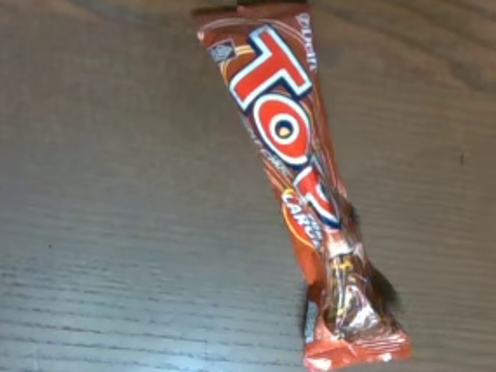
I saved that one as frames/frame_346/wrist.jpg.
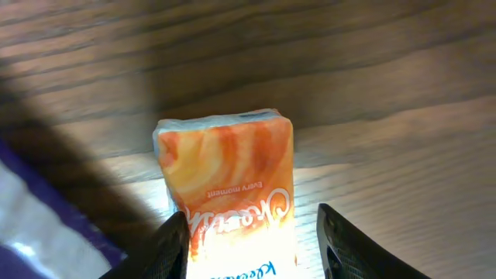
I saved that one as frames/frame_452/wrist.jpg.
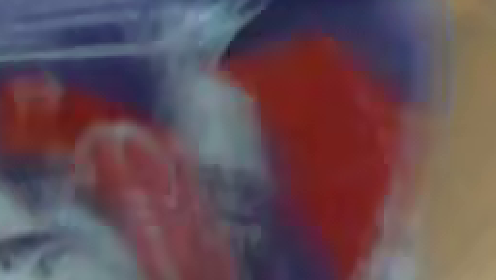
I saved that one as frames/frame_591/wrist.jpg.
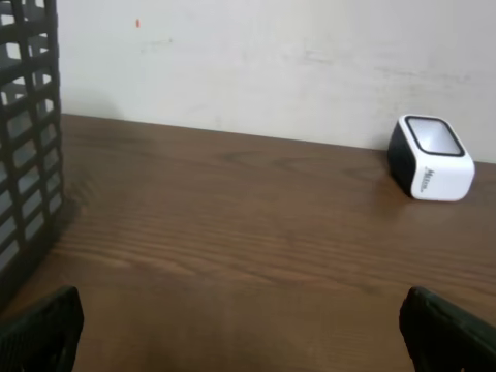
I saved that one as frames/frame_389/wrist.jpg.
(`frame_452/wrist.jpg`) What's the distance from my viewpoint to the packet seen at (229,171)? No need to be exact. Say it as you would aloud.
eighty-nine millimetres
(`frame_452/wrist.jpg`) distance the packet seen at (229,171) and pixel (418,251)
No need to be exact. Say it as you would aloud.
one hundred thirty-one millimetres
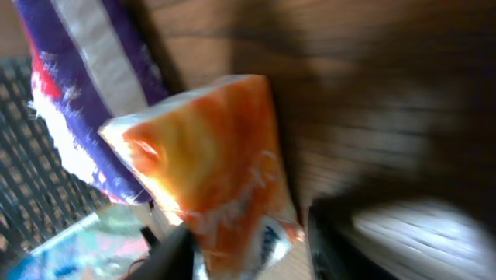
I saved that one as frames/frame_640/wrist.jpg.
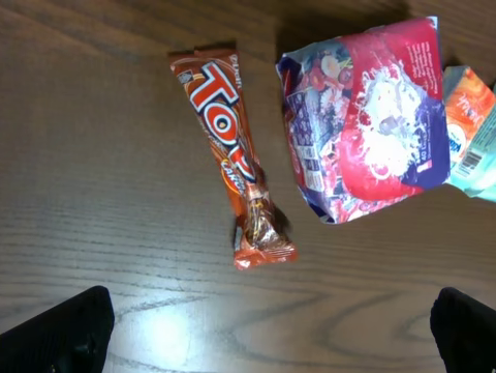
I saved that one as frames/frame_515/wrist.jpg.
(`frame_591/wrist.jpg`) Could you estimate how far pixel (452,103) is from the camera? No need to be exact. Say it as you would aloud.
two hundred eighty-seven millimetres
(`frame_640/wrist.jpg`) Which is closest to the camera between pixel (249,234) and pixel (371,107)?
pixel (371,107)
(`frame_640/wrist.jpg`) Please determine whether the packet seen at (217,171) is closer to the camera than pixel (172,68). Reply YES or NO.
YES
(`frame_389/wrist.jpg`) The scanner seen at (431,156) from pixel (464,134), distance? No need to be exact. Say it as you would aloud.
two hundred five millimetres
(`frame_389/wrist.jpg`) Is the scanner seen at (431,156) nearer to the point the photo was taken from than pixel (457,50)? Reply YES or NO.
YES
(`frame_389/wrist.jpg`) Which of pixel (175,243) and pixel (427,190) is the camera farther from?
pixel (427,190)
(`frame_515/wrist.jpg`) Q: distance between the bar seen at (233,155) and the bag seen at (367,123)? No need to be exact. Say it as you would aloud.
ninety-seven millimetres
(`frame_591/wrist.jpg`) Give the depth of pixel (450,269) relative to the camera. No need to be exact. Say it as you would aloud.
three hundred three millimetres
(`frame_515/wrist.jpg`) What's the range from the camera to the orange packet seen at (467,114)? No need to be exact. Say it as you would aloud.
two hundred eighty-five millimetres
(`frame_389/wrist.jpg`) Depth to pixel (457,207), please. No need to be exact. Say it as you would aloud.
four hundred eighty-four millimetres
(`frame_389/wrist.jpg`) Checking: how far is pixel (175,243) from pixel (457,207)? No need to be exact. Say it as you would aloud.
four hundred millimetres
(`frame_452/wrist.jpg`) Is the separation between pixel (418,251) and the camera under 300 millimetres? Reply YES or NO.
YES
